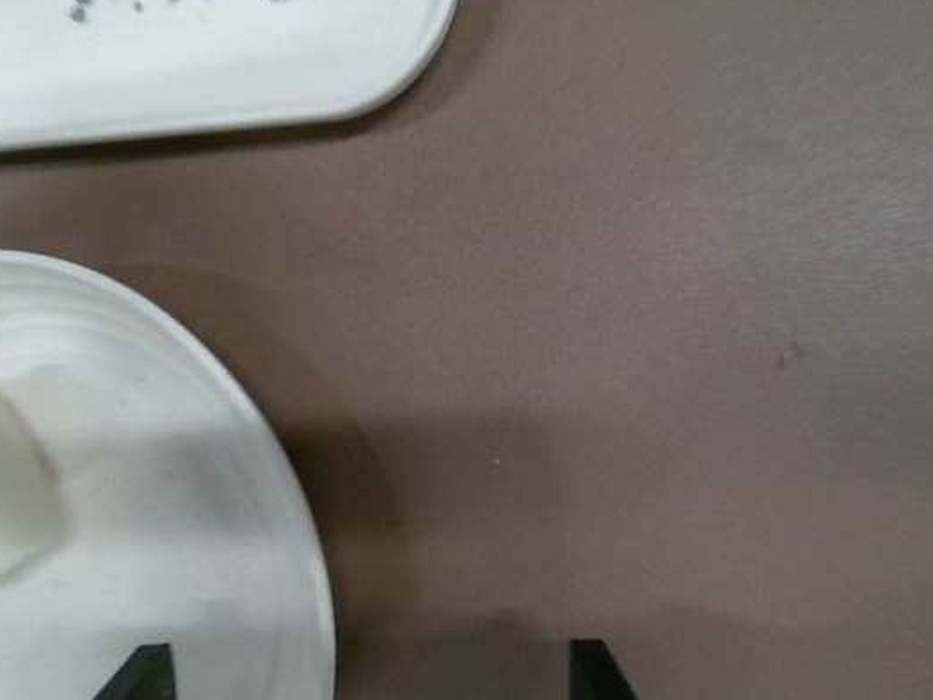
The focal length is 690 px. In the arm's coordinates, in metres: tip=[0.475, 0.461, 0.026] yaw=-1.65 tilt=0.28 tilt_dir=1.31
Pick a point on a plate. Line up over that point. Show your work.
Plate: pixel (191, 553)
Spot straight below the gripper: (402, 620)
Offset right in the picture ≈ -0.060 m
Offset up in the picture ≈ 0.016 m
Picture right, in the arm's axes = (cos(yaw), sin(yaw)) = (cos(-1.65), sin(-1.65)) = (-0.079, -0.997)
Picture up, in the arm's axes = (-sin(yaw), cos(yaw)) = (0.997, -0.079)
Move = offset right × picture right + offset up × picture up = -0.060 × (-0.079, -0.997) + 0.016 × (0.997, -0.079) = (0.021, 0.059) m
Goal = tip + move = (0.475, 0.461) + (0.021, 0.059) = (0.496, 0.520) m
Distance to move = √(0.021² + 0.059²) = 0.063 m
Already lined up (within 0.02 m)? 0.063 ≥ 0.02, so no
